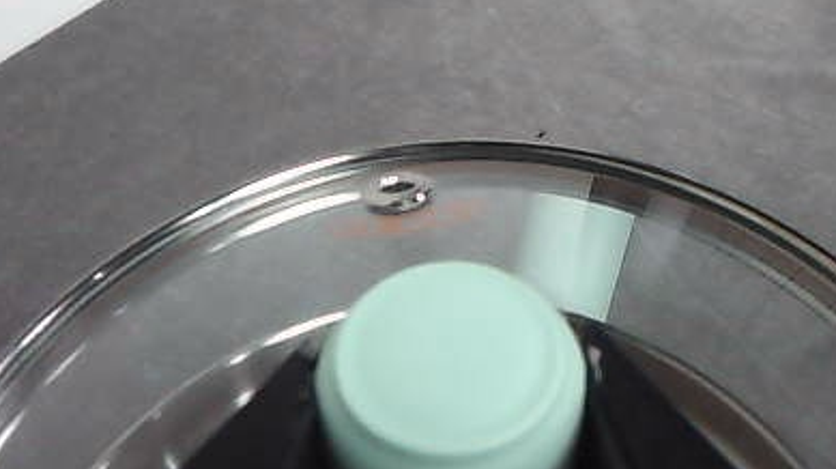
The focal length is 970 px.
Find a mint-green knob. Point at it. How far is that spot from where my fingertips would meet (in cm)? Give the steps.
Where the fingertips would meet: pixel (460, 364), depth ≈ 12.3 cm
Mint-green knob: pixel (452, 366), depth ≈ 10.7 cm
Ahead = object depth - fingertip depth = 10.7 - 12.3 = -1.6 cm
Right of the fingertips ≈ -0.1 cm
Down from the fingertips ≈ -0.4 cm
Total distance = √(ahead² + right² + down²) = √((-1.6)² + (-0.1)² + (-0.4)²) = 1.7 cm
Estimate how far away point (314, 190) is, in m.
0.19
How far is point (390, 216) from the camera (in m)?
0.19
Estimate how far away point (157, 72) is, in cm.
54.0
